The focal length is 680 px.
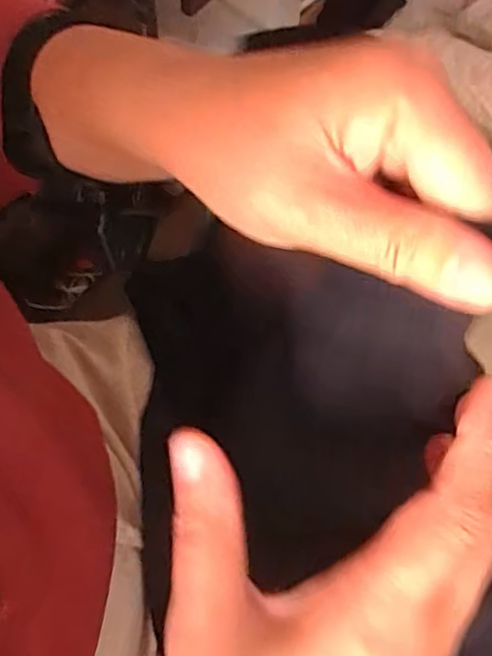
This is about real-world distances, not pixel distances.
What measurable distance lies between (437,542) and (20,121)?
0.756 ft

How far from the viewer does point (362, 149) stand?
0.19 metres

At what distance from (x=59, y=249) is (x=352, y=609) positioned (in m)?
0.70

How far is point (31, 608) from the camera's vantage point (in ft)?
1.06

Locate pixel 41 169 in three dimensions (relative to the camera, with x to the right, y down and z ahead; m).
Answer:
(-0.093, -0.073, 0.308)

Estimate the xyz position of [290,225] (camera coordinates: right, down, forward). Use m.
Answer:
(0.013, -0.031, 0.196)

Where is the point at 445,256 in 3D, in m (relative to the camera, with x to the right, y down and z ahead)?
(0.055, -0.020, 0.183)

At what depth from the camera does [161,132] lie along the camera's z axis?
21.4cm

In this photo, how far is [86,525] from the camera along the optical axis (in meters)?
0.38

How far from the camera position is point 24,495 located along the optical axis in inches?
12.82

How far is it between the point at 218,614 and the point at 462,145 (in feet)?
0.51

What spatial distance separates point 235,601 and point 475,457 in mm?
85

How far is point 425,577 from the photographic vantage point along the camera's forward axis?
20.3cm

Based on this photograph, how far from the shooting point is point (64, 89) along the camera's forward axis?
0.882 feet

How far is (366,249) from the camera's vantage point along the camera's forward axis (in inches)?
7.53

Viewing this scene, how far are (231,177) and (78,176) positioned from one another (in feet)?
0.44

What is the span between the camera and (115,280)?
1049 mm

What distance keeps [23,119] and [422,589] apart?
9.28 inches
